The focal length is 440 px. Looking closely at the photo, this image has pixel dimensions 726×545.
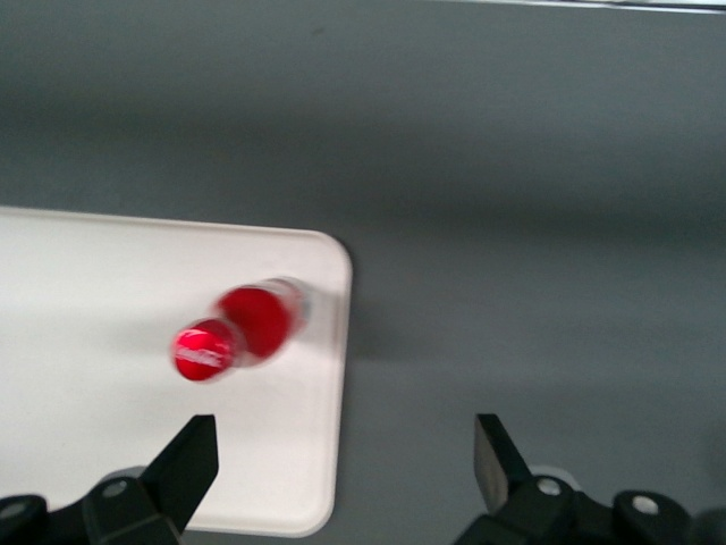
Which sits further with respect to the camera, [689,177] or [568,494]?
[689,177]

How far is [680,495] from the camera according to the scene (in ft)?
1.317

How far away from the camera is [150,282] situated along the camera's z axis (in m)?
0.378

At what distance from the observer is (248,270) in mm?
380

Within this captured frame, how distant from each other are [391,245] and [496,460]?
0.943 ft

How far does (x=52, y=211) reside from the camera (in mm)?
374

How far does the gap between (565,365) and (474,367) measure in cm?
8.3

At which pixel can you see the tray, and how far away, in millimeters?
[102, 294], 378 millimeters

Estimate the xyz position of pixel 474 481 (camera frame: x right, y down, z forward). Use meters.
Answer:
(0.097, 0.191, 0.397)

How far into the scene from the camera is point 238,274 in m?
0.380

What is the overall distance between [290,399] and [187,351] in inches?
6.79

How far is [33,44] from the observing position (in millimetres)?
372

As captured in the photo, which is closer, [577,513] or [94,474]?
[577,513]

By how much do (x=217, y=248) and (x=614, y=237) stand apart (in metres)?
0.352

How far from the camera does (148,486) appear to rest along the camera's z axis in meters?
0.105

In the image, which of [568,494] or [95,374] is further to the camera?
[95,374]

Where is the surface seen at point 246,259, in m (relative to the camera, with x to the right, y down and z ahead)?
(-0.105, -0.012, 0.379)

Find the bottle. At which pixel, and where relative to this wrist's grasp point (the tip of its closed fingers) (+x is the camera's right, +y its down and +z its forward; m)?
(245,329), offset (-0.061, -0.020, 0.099)

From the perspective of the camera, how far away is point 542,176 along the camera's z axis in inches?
15.20
